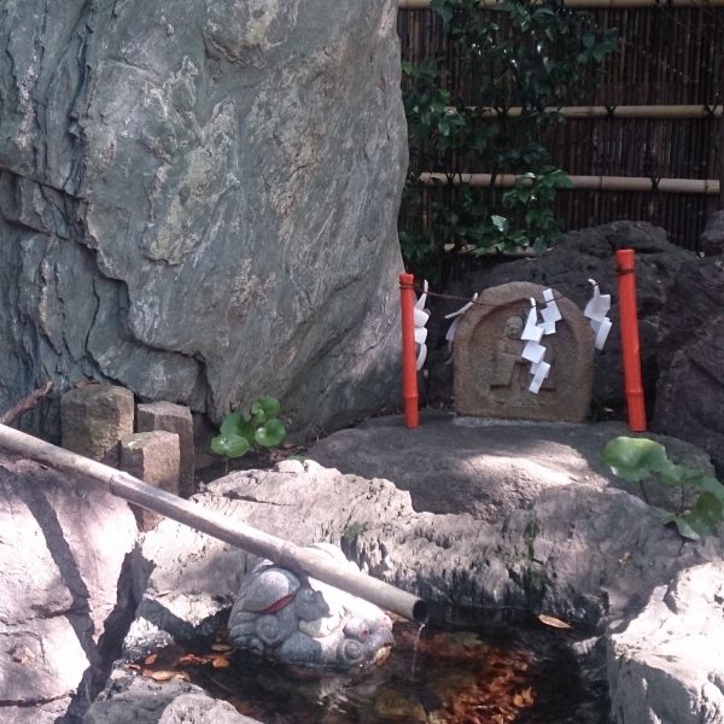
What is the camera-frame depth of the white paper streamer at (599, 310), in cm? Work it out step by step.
Edges: (594, 279), (598, 350)
Real size across the line of sight ≈ 33.5 cm
Apparent size = √((598 − 594)² + (350 − 279)²) = 71 px
Focal length ≈ 1110 px
Depth = focal length × real size ÷ apparent size = 1110 × 33.5 ÷ 71 = 523.7 cm
